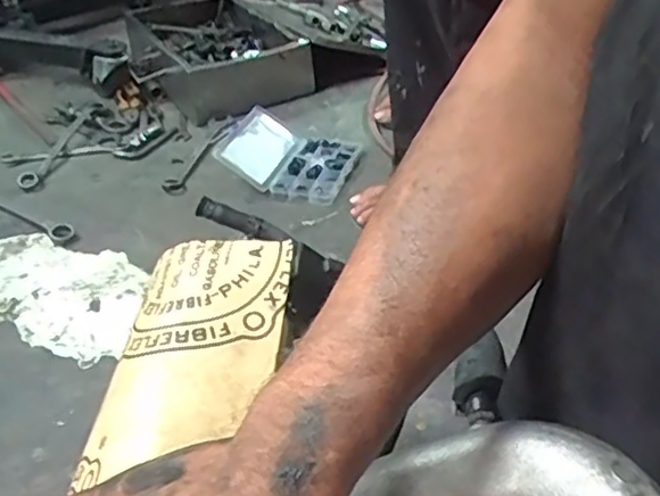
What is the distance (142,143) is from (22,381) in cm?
52.7

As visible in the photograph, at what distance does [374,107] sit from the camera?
119.2cm

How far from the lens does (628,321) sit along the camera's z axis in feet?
1.037

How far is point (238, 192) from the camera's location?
41.32 inches

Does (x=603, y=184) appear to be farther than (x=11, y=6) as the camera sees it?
No

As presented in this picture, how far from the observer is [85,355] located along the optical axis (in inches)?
29.94

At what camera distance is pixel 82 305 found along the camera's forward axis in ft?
2.746

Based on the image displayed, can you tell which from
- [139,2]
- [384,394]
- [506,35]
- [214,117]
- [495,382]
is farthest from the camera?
[139,2]

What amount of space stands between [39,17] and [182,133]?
367 mm

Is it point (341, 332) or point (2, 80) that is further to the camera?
point (2, 80)

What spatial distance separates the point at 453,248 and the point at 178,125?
0.996 meters

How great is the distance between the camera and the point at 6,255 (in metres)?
0.934

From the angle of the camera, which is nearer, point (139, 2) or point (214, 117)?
point (214, 117)

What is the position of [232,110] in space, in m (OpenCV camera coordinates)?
(-0.169, -0.238, 1.203)

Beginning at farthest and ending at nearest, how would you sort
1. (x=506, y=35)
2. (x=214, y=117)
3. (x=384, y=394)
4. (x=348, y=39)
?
(x=348, y=39)
(x=214, y=117)
(x=506, y=35)
(x=384, y=394)

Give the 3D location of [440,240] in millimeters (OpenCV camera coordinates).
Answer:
(48, -3, 300)

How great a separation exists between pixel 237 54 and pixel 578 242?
115.4 centimetres

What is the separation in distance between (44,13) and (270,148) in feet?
1.745

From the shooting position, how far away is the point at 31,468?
2.106 feet

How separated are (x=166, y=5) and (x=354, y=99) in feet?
1.270

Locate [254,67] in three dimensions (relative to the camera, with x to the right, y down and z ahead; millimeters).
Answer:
(-125, -298, 1143)

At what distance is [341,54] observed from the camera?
1277 millimetres

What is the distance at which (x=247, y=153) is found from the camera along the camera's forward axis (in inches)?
41.42
